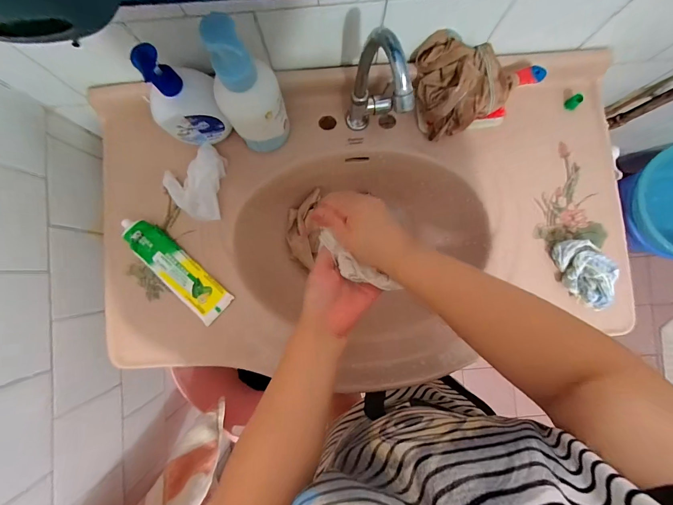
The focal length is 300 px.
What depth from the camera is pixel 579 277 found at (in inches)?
17.49

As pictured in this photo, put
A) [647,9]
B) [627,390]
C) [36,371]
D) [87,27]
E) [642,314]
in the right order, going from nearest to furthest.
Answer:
[87,27] → [627,390] → [647,9] → [36,371] → [642,314]

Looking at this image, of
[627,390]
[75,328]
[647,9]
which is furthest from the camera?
[75,328]

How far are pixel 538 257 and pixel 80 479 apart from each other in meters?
0.816

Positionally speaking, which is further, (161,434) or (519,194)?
(161,434)

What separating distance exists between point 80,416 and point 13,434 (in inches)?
4.09

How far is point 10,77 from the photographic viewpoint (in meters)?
0.439

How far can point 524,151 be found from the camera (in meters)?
0.480

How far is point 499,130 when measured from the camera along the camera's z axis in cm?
48.1

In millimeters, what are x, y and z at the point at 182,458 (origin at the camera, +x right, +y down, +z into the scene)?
(-320, 427, 632)

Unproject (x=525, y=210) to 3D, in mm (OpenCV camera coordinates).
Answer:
(289, -65, 467)

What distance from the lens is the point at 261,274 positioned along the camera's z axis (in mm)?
553

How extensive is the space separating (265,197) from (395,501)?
1.417 ft

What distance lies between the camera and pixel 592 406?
0.226 m

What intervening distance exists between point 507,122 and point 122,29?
54.0cm

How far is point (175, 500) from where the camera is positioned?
582 mm

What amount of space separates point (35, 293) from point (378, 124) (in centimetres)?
59.1

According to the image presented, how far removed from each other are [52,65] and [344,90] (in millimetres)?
406

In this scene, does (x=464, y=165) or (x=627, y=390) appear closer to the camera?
(x=627, y=390)

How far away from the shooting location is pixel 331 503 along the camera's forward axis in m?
0.223

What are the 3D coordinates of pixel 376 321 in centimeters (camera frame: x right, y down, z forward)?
(6.2, 10.6, 46.8)

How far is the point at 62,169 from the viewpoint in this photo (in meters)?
0.517

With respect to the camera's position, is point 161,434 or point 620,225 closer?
point 620,225
